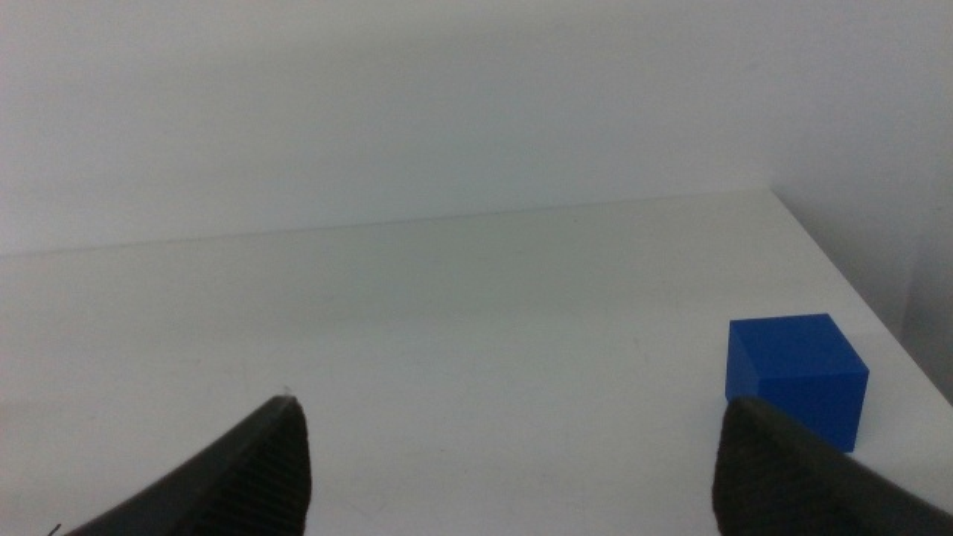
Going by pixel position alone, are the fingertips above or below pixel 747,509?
above

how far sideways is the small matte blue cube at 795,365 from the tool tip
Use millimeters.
141 to the right

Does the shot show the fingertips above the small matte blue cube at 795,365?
no

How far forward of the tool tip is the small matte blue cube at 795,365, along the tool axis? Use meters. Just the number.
0.180

